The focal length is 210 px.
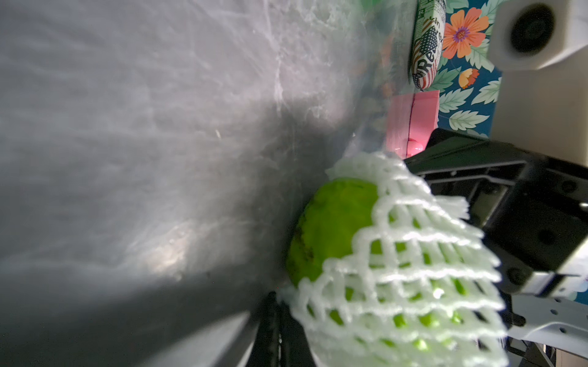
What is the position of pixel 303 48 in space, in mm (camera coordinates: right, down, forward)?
(9, -61, 97)

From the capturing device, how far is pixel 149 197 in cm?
5.2

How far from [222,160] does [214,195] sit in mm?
11

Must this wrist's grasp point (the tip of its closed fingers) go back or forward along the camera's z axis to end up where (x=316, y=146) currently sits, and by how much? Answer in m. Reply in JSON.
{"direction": "forward", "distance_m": 0.020}

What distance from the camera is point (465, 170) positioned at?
0.12 m

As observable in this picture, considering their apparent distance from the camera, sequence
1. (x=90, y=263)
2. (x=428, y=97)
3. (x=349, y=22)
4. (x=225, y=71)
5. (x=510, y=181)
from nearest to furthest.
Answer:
(x=90, y=263), (x=225, y=71), (x=510, y=181), (x=349, y=22), (x=428, y=97)

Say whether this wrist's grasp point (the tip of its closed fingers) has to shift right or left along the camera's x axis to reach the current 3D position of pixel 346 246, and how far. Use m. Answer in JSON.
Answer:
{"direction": "right", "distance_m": 0.022}

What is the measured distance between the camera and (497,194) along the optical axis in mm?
116

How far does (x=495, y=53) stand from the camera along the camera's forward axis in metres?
0.12

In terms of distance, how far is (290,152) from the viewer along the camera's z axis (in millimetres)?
97

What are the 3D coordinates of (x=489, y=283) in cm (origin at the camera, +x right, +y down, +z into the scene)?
(7.0, 3.1, 7.0)

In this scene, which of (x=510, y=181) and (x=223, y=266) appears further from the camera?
(x=510, y=181)

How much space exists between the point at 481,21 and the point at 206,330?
704 mm

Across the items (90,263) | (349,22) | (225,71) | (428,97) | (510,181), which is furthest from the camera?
(428,97)

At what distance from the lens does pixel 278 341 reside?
0.07m

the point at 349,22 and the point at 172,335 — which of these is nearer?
the point at 172,335

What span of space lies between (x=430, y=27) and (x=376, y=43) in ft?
0.73

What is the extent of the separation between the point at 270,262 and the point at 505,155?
14.1cm

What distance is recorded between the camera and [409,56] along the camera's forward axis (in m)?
0.33

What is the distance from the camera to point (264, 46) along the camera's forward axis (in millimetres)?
77

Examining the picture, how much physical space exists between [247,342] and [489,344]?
0.280ft

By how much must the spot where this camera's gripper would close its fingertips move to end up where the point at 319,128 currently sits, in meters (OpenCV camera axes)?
(0.020, -0.081, 0.022)

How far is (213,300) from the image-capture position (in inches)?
2.79

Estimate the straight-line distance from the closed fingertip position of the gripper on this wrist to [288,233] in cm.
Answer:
2.9

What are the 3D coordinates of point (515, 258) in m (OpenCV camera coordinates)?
(0.125, 0.037, 0.110)

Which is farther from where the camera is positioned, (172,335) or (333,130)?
(333,130)
